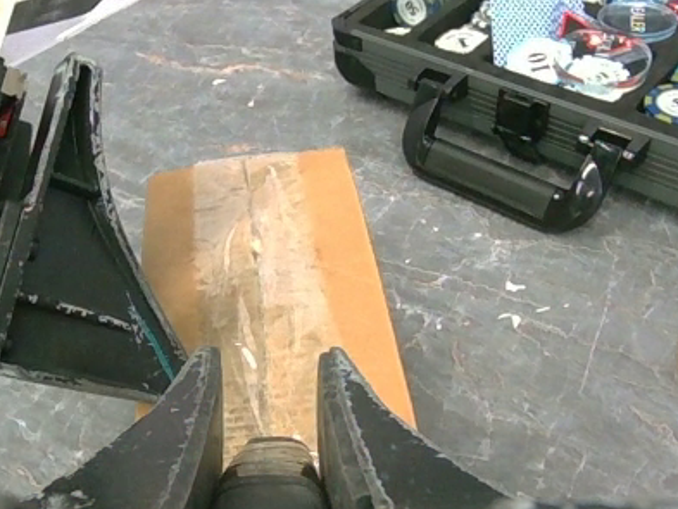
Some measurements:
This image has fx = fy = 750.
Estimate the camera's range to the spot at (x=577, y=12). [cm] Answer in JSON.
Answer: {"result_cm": 51.8}
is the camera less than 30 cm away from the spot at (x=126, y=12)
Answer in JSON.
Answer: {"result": false}
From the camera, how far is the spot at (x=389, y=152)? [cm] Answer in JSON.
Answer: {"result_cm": 53.5}
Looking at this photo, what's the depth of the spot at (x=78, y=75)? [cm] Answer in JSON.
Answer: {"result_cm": 22.1}
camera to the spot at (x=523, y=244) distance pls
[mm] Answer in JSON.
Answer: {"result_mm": 464}
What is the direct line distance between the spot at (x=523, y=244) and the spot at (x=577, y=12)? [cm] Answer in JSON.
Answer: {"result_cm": 17.2}
